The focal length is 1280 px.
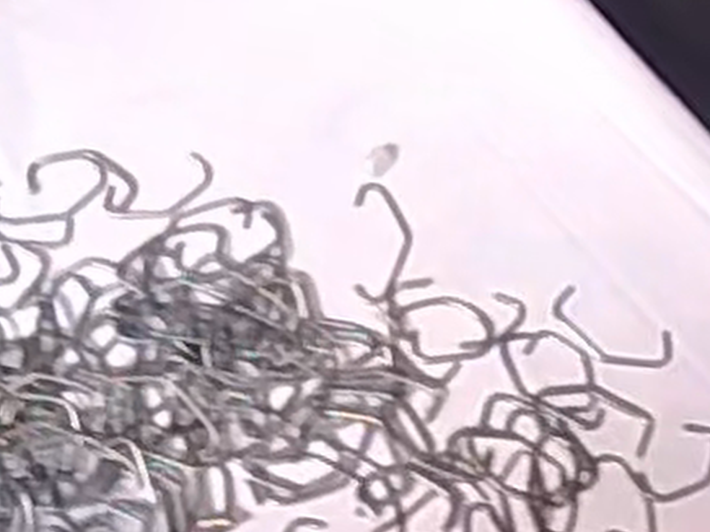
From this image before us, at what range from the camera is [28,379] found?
16.12 inches

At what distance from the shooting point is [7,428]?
40.1 centimetres

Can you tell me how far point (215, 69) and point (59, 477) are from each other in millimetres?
160

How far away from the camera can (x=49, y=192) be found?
1.447 feet

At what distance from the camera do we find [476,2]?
18.97 inches

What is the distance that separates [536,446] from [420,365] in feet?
0.148

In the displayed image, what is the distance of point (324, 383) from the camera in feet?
1.370

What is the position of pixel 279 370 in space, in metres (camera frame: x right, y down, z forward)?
(-0.025, 0.034, 0.418)

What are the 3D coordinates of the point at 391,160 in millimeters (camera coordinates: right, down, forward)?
(13, -37, 451)

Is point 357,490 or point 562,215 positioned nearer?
point 357,490

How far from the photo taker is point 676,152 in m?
0.460

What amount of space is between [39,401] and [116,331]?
0.112 feet

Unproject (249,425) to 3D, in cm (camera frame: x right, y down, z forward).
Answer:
(-3.4, 5.1, 41.1)

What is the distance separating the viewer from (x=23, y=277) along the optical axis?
1.406ft

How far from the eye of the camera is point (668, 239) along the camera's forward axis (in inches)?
17.60

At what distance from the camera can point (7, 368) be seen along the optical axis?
413 millimetres

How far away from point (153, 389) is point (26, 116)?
113mm

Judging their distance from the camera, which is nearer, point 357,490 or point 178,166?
point 357,490

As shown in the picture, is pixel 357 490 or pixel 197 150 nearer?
pixel 357 490

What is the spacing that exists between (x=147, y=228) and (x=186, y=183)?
0.022 metres

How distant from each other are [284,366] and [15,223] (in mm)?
107
